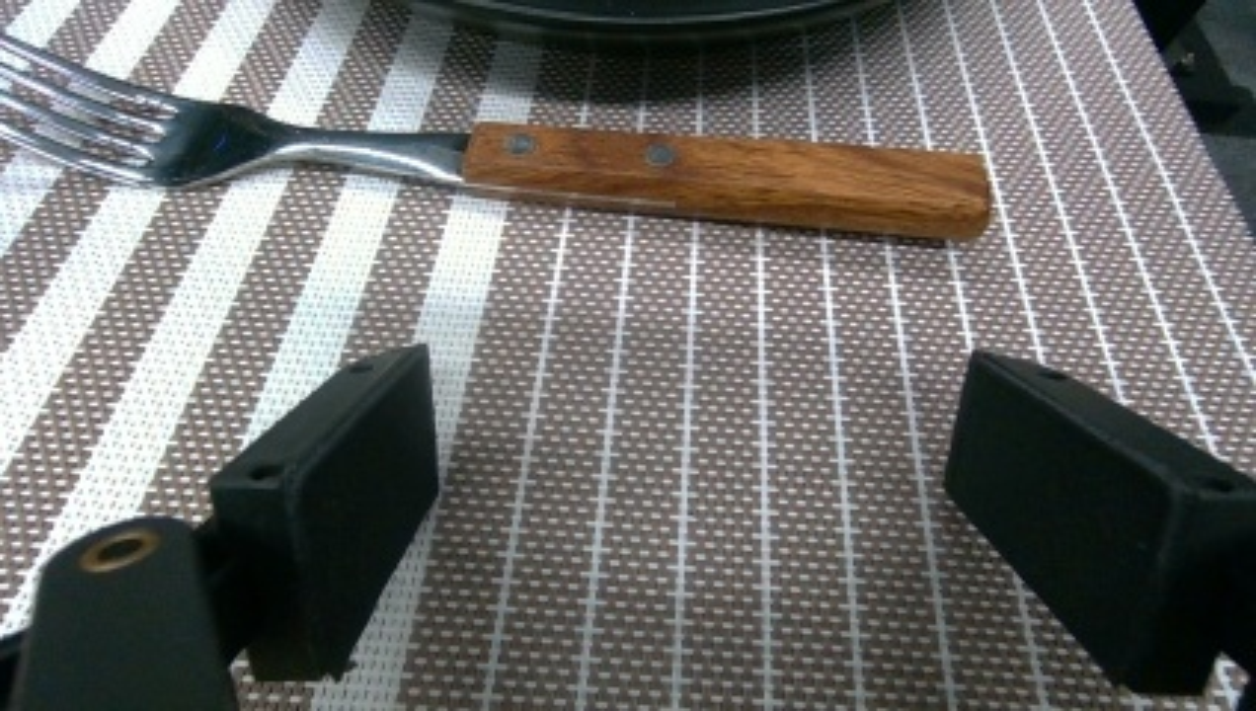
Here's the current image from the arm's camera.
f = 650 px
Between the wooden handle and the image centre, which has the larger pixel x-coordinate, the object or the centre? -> The object.
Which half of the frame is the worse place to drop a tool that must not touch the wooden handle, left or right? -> Right.
